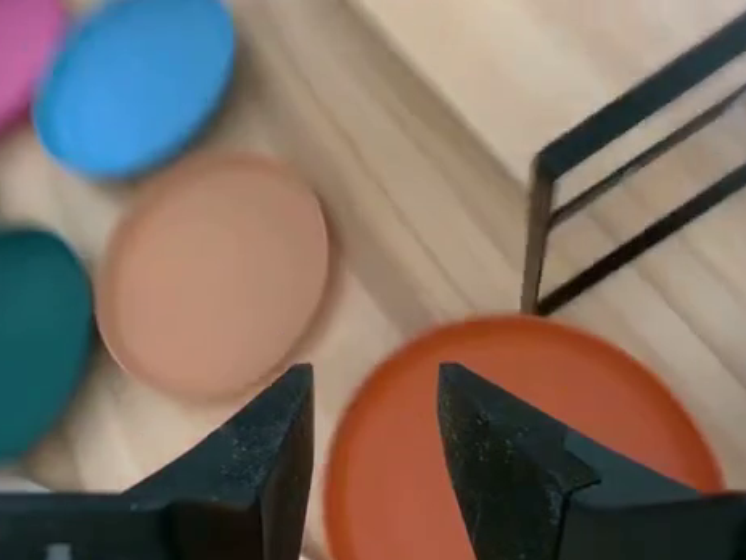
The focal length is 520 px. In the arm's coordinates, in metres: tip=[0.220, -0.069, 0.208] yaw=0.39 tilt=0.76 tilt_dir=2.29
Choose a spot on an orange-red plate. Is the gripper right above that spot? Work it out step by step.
Orange-red plate: at (594, 395)
Spot straight below the gripper: (461, 446)
Gap right in the picture ≈ 0.075 m
Gap up in the picture ≈ 0.023 m
Picture right, in the arm's axes = (cos(yaw), sin(yaw)) = (cos(0.39), sin(0.39)) = (0.925, 0.380)
Picture up, in the arm's axes = (-sin(yaw), cos(yaw)) = (-0.380, 0.925)
Move = gap right × picture right + gap up × picture up = 0.075 × (0.925, 0.380) + 0.023 × (-0.380, 0.925) = (0.061, 0.050) m
New position = tip + move = (0.220, -0.069) + (0.061, 0.050) = (0.281, -0.019) m
Distance to move = √(0.061² + 0.050²) = 0.079 m
Lined up (within 0.02 m)? 0.079 ≥ 0.02, so no
